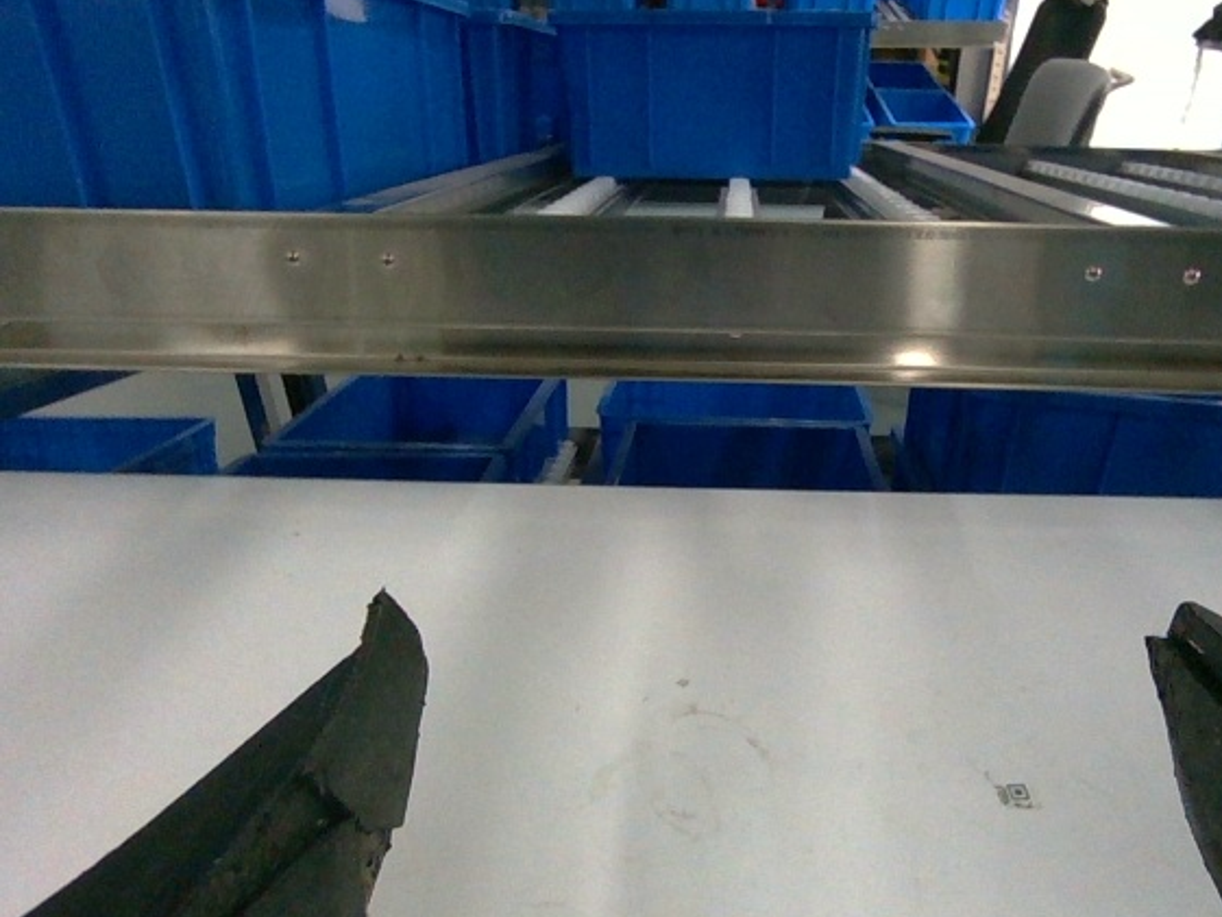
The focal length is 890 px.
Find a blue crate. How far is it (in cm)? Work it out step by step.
Location: (656, 94)
Endpoints: (569, 95), (861, 95)
Size in pixels = 861 - 569 = 292 px
Actual size ~ 30.8 cm
Distance = focal length * actual size / size in pixels = 890 * 30.8 / 292 = 93.9 cm
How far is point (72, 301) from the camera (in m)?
0.53
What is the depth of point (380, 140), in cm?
70.2
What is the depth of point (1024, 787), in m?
0.39
